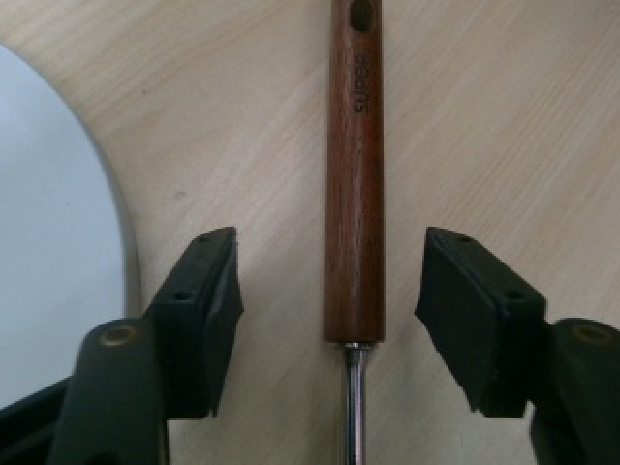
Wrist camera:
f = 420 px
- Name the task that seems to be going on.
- Picking up a wooden-handled utensil
- What's the spatial distance between the spot at pixel column 572, row 233 and the handle at column 355, row 194? Roughly is fine. Answer in a sentence.
- It's about 81 millimeters.
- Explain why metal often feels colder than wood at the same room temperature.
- Metal conducts heat away from your skin faster than wood does, so it feels colder.
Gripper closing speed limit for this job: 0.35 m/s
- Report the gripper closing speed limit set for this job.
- The gripper closing speed limit is 0.35 m/s.
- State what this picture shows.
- The picture shows a black gripper with its fingers open on either side of a wooden-handled utensil lying on a light wood-grain surface.
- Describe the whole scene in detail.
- A utensil with a reddish-brown wooden handle and a shiny metal shaft lies on a light wood-grain surface, between two black gripper fingers. The handle has lettering on it and a dark spot near its upper end. Part of a smooth, pale round object, possibly a plate, shows at the left edge.
